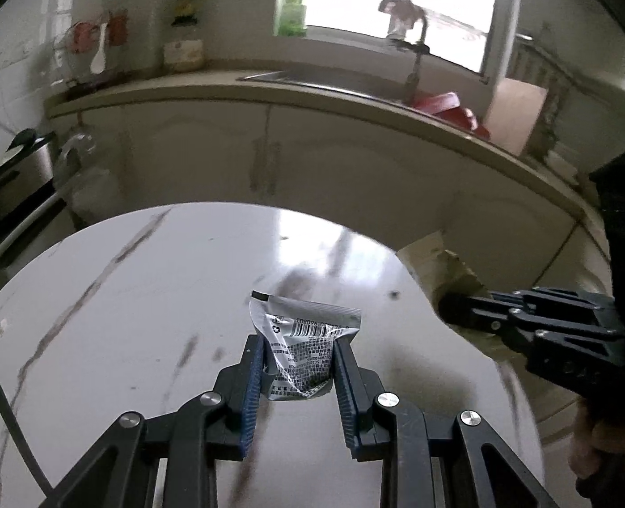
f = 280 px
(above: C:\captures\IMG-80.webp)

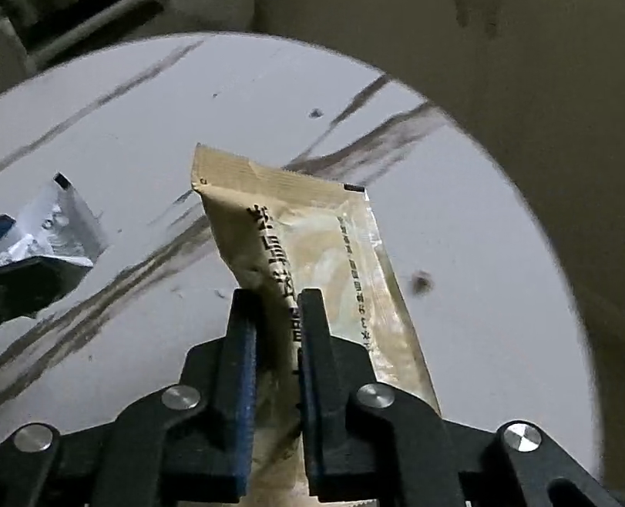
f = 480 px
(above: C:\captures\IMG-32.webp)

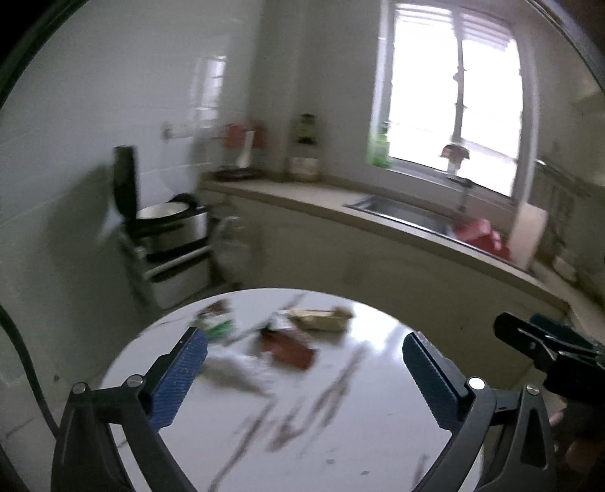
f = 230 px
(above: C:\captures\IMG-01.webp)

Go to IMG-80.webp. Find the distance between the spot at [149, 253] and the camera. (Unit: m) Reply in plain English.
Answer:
0.249 meters from the camera.
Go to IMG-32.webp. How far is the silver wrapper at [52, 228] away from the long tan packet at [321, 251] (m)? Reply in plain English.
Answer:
Estimated: 0.102 meters.
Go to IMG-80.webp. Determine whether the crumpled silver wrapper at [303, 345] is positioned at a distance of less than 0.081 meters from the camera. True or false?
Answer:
False
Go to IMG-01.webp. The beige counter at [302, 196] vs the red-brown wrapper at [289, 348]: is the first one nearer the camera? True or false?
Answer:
False
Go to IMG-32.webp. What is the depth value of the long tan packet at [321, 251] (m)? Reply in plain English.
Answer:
Roughly 0.133 meters.
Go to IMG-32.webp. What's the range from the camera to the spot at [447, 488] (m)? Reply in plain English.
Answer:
The depth is 0.064 meters.
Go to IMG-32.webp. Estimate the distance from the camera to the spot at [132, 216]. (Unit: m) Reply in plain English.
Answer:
That's 0.235 meters.
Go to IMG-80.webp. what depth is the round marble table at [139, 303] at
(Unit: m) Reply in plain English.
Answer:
The round marble table at [139, 303] sits about 0.206 meters away.
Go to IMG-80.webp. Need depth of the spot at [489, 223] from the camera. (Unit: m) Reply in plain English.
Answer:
0.627 meters from the camera.
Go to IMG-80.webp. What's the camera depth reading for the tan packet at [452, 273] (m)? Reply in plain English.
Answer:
Maybe 0.158 meters.
